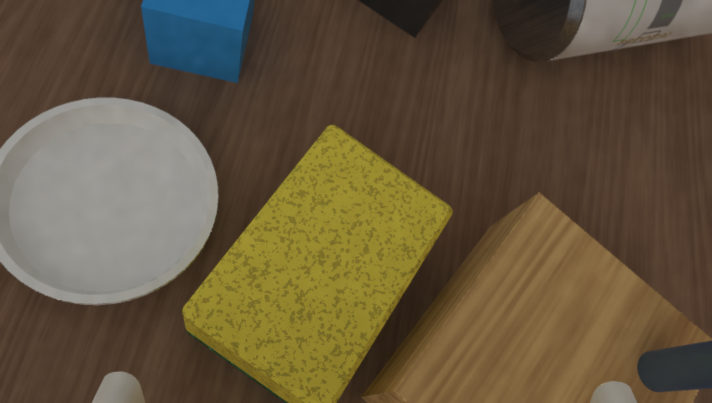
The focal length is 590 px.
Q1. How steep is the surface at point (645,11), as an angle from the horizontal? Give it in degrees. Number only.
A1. 62

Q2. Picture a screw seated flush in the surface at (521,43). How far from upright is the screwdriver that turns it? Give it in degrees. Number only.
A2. 90

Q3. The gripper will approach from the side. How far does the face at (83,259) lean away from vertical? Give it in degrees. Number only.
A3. 90

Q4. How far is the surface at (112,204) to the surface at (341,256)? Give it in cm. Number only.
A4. 9.2

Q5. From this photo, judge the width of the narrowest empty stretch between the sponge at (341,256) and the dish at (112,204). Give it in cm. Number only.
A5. 1.1

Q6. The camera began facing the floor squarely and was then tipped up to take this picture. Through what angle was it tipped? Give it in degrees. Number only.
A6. 25

